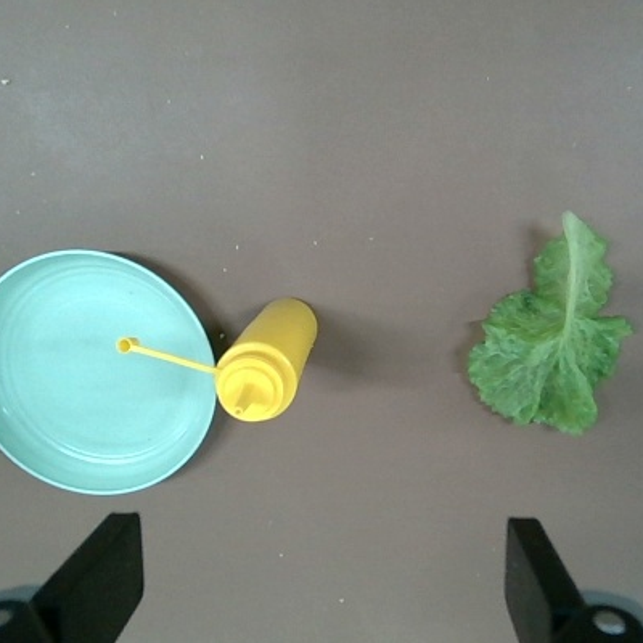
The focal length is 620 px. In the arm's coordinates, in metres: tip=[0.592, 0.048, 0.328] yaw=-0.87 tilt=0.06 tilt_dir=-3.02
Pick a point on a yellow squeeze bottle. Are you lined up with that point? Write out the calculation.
Yellow squeeze bottle: at (261, 367)
Where the gripper would land: (367, 310)
Error right in the picture ~ -0.054 m
Error up in the picture ~ -0.005 m
Picture right, in the arm's axes = (cos(yaw), sin(yaw)) = (cos(-0.87), sin(-0.87)) = (0.645, -0.764)
Picture up, in the arm's axes = (-sin(yaw), cos(yaw)) = (0.764, 0.645)
Move = error right * picture right + error up * picture up = -0.054 * (0.645, -0.764) + (-0.005) * (0.764, 0.645) = (-0.039, 0.038) m
Target = tip + move = (0.592, 0.048) + (-0.039, 0.038) = (0.553, 0.086) m
Distance to move = sqrt((-0.039)**2 + 0.038**2) = 0.054 m
Lined up (within 0.02 m)? 0.054 >= 0.02, so no
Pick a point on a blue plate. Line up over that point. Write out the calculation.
Blue plate: at (100, 421)
Where the gripper would land: (367, 310)
Error right in the picture ~ -0.219 m
Error up in the picture ~ -0.090 m
Picture right, in the arm's axes = (cos(yaw), sin(yaw)) = (cos(-0.87), sin(-0.87)) = (0.645, -0.764)
Picture up, in the arm's axes = (-sin(yaw), cos(yaw)) = (0.764, 0.645)
Move = error right * picture right + error up * picture up = -0.219 * (0.645, -0.764) + (-0.090) * (0.764, 0.645) = (-0.210, 0.109) m
Target = tip + move = (0.592, 0.048) + (-0.210, 0.109) = (0.382, 0.157) m
Distance to move = sqrt((-0.210)**2 + 0.109**2) = 0.237 m
Lined up before the move (within 0.02 m)? 0.237 >= 0.02, so no
